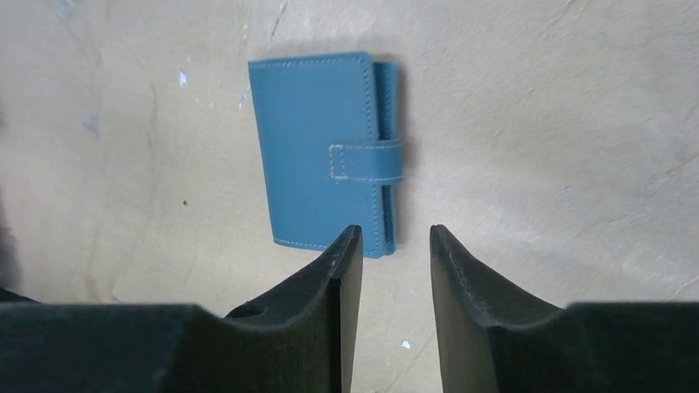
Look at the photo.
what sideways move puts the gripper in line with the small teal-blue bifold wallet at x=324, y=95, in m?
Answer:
left 0.035 m
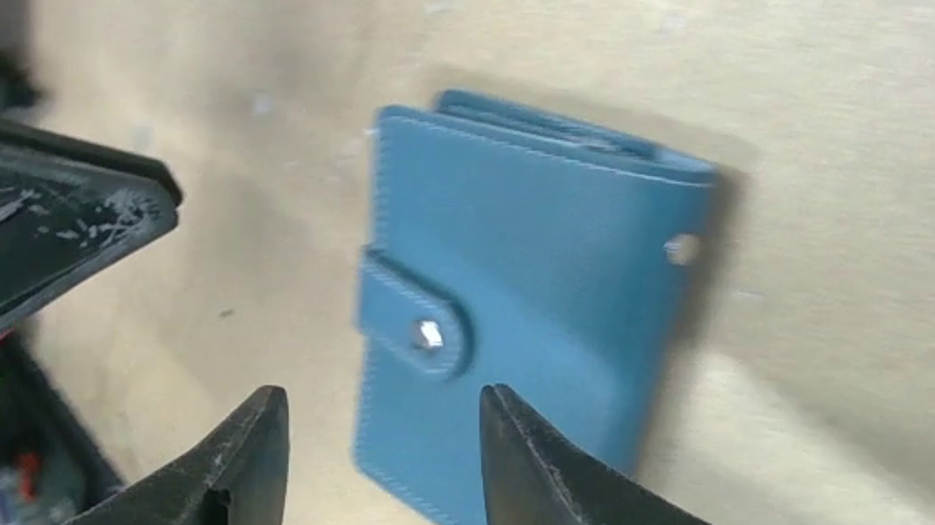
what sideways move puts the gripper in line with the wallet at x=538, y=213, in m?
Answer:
right 0.033 m
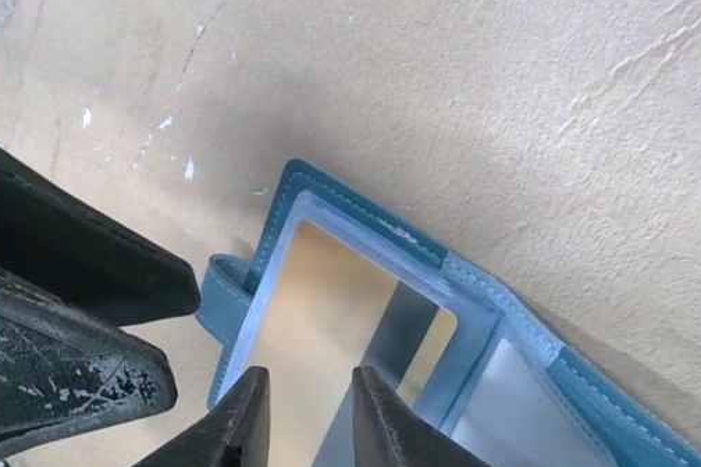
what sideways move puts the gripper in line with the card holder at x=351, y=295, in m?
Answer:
right 0.011 m
